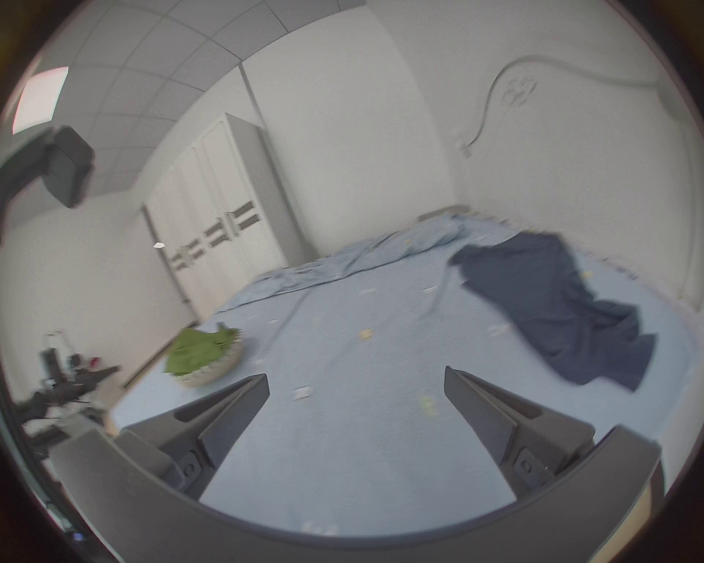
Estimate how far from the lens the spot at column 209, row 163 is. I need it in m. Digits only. 1.28
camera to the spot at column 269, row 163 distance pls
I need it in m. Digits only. 1.67
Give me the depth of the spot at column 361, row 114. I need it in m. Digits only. 1.42
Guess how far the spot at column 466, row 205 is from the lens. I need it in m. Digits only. 1.41
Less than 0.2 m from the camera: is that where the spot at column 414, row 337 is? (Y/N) N
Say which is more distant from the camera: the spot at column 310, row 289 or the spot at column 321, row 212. spot at column 321, row 212
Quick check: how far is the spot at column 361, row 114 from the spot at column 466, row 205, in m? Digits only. 1.28
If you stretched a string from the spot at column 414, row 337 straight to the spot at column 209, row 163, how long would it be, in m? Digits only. 2.03
